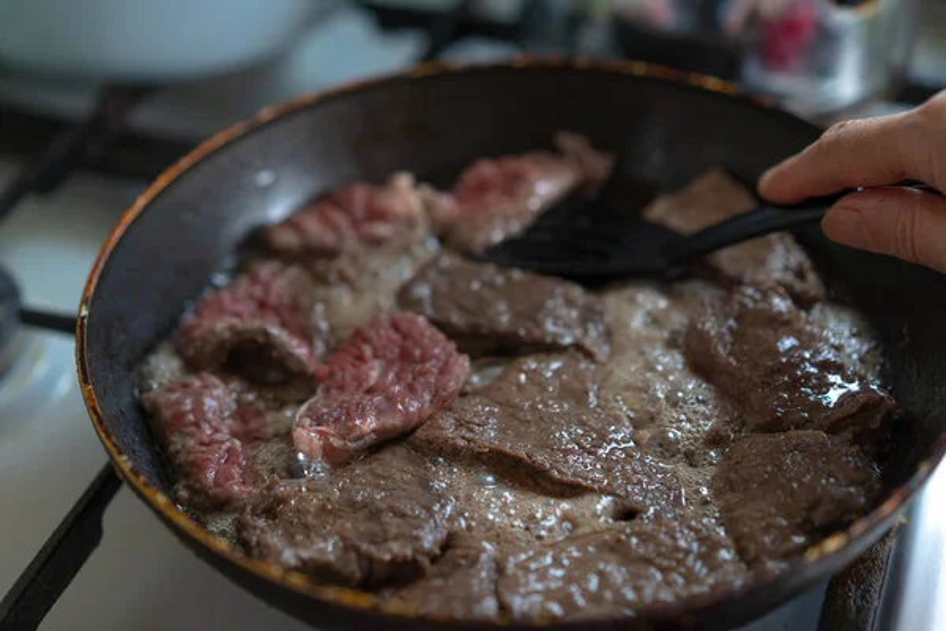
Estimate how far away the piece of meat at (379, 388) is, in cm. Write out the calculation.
Edge pixels: (307, 461), (439, 330)
True size ≈ 6.2 cm
Size in pixels = √((439 - 307)² + (461 - 330)²) = 186 px
Focal length ≈ 1360 px
Distance = focal length × true size / size in pixels = 1360 × 6.2 / 186 = 45.3 cm
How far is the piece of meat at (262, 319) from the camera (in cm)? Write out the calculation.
Edge pixels: (179, 327), (327, 327)
True size ≈ 5.3 cm
Size in pixels = 327 - 179 = 148 px
Distance = focal length × true size / size in pixels = 1360 × 5.3 / 148 = 48.7 cm
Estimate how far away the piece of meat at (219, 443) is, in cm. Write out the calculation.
Edge pixels: (143, 408), (293, 408)
True size ≈ 4.9 cm
Size in pixels = 293 - 143 = 150 px
Distance = focal length × true size / size in pixels = 1360 × 4.9 / 150 = 44.4 cm
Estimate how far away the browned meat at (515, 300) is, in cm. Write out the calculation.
Edge pixels: (397, 295), (608, 347)
True size ≈ 7.8 cm
Size in pixels = √((608 - 397)² + (347 - 295)²) = 217 px
Distance = focal length × true size / size in pixels = 1360 × 7.8 / 217 = 48.9 cm
